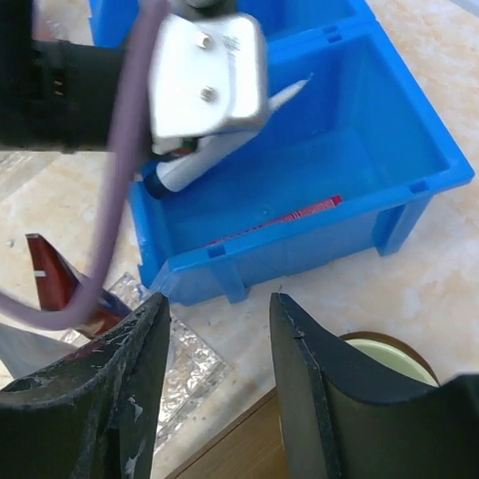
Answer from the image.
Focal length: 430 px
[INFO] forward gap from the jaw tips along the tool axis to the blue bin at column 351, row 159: 24.8 centimeters
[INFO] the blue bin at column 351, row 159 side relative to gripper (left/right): Right
